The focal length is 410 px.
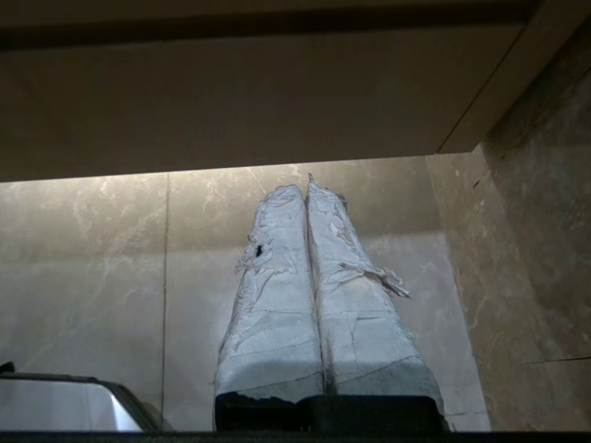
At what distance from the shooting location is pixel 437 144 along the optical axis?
0.671m

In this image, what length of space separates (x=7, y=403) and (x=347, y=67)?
59.1 centimetres

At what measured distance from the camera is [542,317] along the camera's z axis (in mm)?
586

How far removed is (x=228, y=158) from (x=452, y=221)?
1.527 ft

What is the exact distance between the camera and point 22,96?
18.27 inches

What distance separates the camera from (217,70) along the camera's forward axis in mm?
467

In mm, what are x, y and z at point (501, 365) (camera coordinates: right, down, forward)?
(341, 241, 697)

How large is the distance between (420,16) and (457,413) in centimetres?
64.5

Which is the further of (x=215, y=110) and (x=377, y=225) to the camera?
(x=377, y=225)

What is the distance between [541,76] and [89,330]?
0.847 metres

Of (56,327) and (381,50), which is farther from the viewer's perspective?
(56,327)

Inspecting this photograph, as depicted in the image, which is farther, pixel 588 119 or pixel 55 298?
pixel 55 298

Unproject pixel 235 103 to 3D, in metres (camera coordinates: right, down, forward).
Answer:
(-0.079, -0.152, 0.521)

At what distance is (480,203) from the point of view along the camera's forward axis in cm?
72.4

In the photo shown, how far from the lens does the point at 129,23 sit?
1.292 ft

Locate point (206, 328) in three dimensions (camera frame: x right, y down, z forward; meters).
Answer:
(-0.171, 0.204, 0.768)

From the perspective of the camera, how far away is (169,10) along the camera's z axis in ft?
1.269

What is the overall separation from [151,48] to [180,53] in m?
0.031

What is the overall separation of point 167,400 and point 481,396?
56.2 centimetres

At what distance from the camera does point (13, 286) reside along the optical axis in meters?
0.779

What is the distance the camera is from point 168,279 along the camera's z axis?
2.629ft
